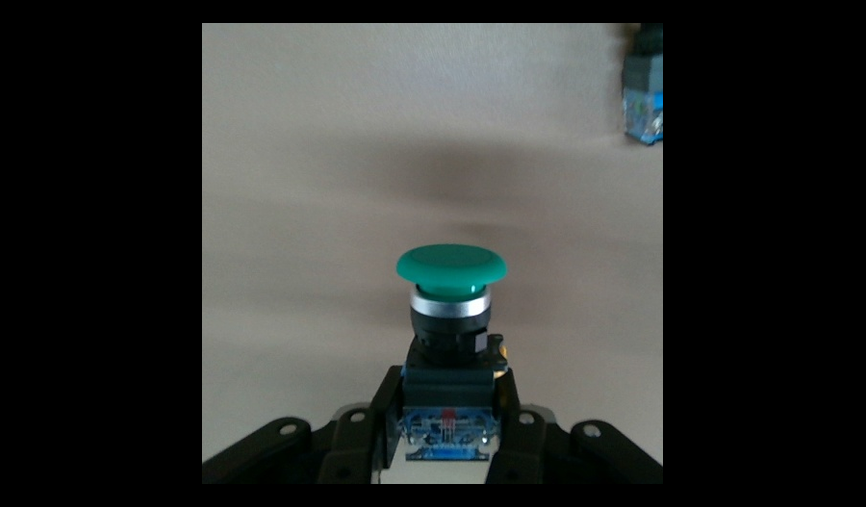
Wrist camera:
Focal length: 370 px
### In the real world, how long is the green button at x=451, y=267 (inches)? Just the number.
1.6

